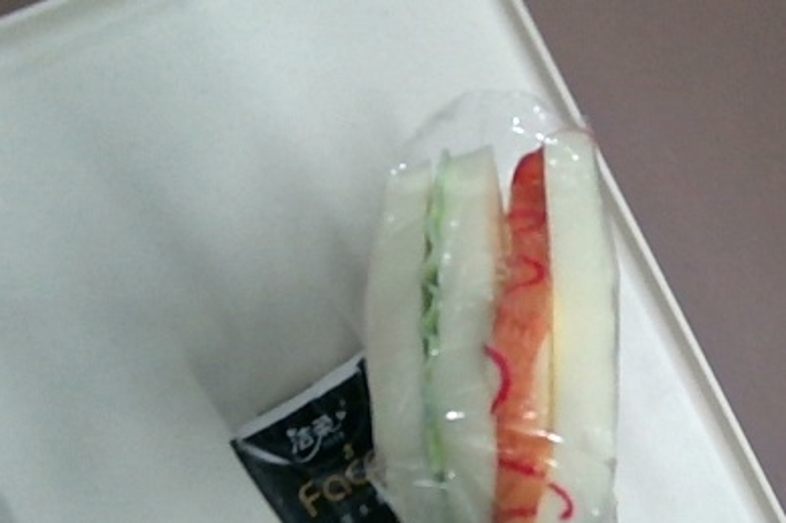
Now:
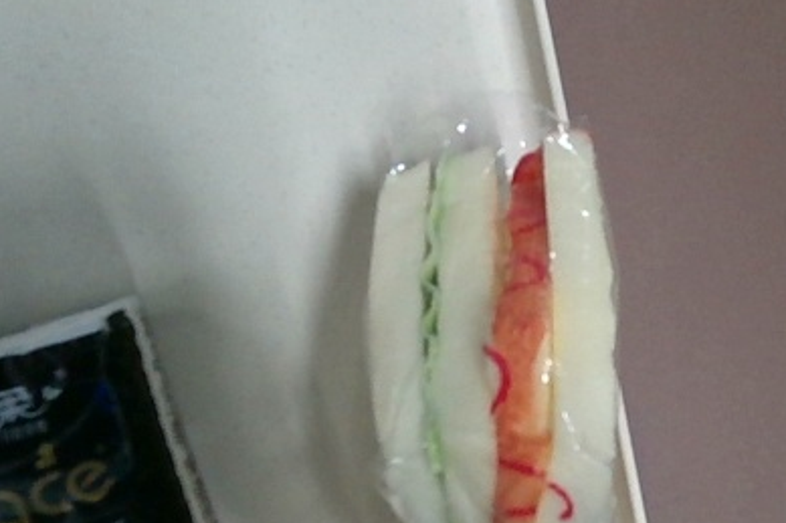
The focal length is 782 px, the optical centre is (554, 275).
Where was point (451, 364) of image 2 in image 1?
moved
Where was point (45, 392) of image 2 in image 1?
[338, 415]
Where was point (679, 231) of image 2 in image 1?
[706, 206]
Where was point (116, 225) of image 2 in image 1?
[341, 309]
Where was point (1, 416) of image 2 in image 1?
[319, 434]
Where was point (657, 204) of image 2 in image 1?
[684, 193]
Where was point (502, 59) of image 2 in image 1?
[547, 128]
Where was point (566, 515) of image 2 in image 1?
moved
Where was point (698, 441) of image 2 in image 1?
[762, 351]
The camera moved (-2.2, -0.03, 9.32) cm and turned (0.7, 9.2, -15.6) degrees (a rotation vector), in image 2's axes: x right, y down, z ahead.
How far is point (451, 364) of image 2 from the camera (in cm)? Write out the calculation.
In image 1: it moved, so can't triangulate
Depth ≈ 13.3 cm
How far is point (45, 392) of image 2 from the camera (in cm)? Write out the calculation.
In image 1: (338, 415)
Lens distortion: small
Corrected for the turn = (338, 415) rotated by (-0.7, -9.2, 15.6) degrees = (162, 349)
Shift in x = 162 - 45 = 117 px
Pixels from centre = 162 - 554 = -392 px
Depth = (focal length × move right - pixels from centre × move ahead) / shift = (782 × (-2.2) - (-392) × 9.32) / 117 = (-1720.4 - (-3653.44)) / 117 = 1933.04 / 117 = 16.5 cm
